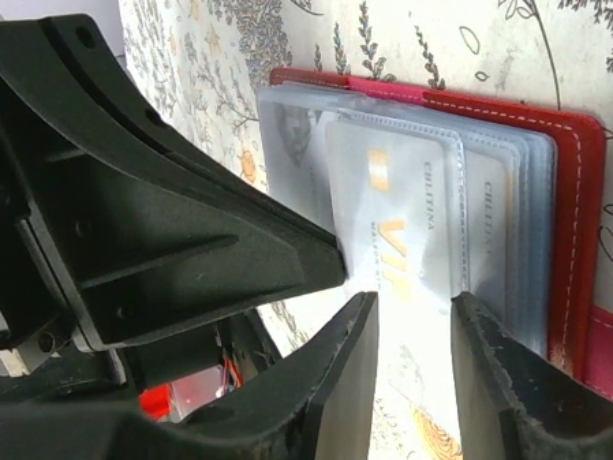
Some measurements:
The scene depth at point column 421, row 187 is 14.8 centimetres.
The range from the camera to point column 138, row 277 is 20.5 centimetres.
Point column 98, row 242 appears at a camera distance of 20.1 centimetres.
The extra depth of point column 178, row 210 over point column 544, row 221 is 7.2 centimetres.
The distance from the camera to point column 154, row 217 comes out to 19.4 centimetres.
Point column 296, row 105 lies at roughly 20.1 centimetres from the camera.
